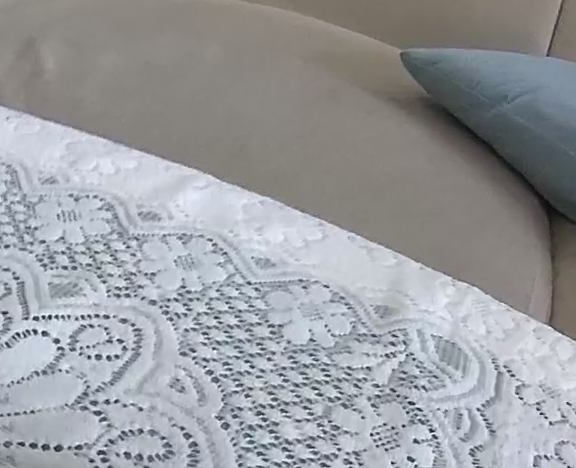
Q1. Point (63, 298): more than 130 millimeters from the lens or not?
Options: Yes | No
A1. Yes

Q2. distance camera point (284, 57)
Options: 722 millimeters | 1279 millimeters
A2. 722 millimeters

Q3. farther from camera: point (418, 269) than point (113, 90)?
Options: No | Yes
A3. No

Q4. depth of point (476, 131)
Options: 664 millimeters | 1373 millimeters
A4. 664 millimeters

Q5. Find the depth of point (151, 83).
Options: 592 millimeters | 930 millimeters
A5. 592 millimeters

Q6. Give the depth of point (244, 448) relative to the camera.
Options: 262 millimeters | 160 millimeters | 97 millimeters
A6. 262 millimeters

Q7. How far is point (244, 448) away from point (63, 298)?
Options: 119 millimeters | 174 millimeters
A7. 119 millimeters

